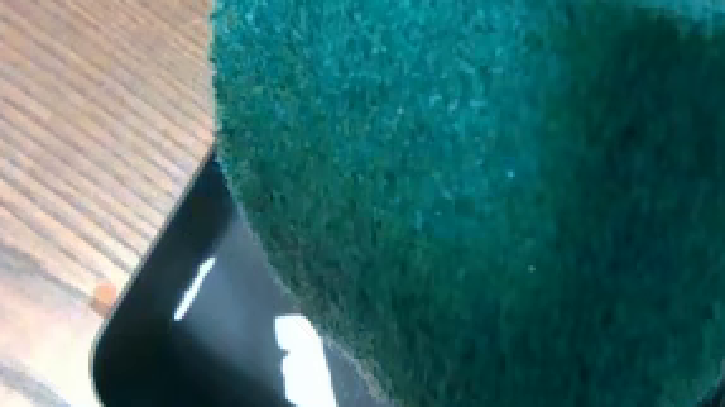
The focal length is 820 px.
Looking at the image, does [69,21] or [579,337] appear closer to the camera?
[579,337]

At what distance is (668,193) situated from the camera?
5.8 cm

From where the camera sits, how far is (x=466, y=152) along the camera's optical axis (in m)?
0.061

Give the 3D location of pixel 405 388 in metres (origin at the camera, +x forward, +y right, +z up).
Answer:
(0.068, 0.004, -0.015)

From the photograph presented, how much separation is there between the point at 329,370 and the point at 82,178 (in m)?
0.114

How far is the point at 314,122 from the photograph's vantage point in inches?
2.60

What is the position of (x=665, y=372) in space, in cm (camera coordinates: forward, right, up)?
(6.2, 2.4, -1.4)

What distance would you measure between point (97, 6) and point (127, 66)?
23mm

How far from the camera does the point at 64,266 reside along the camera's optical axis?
329mm

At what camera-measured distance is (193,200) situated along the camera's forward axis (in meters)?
0.277

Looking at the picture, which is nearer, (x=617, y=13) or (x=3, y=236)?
(x=617, y=13)

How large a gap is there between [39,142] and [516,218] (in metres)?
0.292

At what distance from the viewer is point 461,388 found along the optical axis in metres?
0.065

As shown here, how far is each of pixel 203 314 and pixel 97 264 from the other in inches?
1.71

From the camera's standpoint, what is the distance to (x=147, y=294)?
29.1 centimetres

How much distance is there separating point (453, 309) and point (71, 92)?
28.0 centimetres

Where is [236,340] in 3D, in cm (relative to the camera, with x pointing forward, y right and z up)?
(31.9, -4.5, -5.1)

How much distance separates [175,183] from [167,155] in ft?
0.034

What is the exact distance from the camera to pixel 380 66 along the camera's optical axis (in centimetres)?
6.3

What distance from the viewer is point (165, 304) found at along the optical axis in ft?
1.013

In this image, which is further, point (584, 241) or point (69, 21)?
point (69, 21)
